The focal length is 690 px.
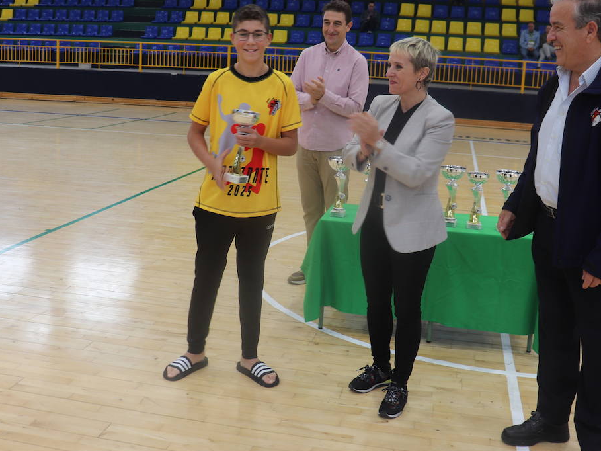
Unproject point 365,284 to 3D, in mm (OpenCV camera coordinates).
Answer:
(285, 256, 2992)

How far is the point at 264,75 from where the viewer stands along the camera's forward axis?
114 inches

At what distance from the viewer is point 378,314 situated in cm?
301

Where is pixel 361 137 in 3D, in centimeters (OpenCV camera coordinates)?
(23, -33, 258)

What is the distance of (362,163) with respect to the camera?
9.29 feet

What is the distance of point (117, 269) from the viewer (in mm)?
4653

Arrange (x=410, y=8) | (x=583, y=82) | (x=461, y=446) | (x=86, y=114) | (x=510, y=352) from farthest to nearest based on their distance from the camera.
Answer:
(x=410, y=8)
(x=86, y=114)
(x=510, y=352)
(x=461, y=446)
(x=583, y=82)

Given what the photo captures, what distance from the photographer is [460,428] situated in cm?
289

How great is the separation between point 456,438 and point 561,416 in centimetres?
43

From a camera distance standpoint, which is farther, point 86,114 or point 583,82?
point 86,114

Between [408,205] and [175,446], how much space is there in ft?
4.29

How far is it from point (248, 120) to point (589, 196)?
1.28 meters

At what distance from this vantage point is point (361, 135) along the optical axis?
2558 mm

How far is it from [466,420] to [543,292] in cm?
68

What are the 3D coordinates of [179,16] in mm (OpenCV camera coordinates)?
(-3079, -5326, 17245)

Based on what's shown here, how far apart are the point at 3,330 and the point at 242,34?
81.1 inches

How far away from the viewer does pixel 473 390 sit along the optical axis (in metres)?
3.23

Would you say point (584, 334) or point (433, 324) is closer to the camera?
point (584, 334)

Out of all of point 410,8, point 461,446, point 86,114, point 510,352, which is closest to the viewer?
point 461,446

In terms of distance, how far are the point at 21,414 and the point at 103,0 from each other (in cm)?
1745

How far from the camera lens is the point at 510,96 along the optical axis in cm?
1334

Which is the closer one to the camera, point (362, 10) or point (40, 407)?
point (40, 407)

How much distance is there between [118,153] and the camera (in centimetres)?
898
